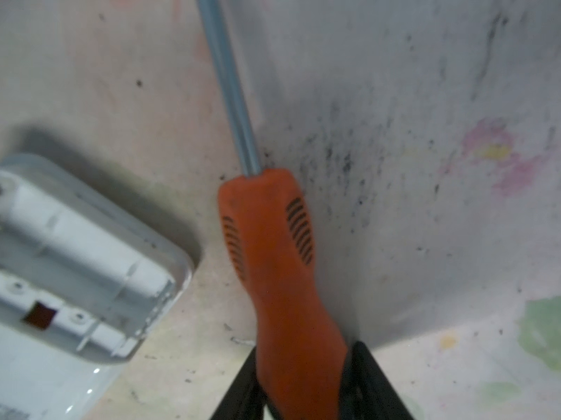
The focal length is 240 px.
The spot at (32, 126) is at a depth of 2.8 inches.
The camera's distance to the spot at (448, 350) comes out to 3.6 inches.
The spot at (323, 222) sits 2.9 inches from the camera.
The spot at (506, 271) and the spot at (94, 118) are 5.3 inches apart.
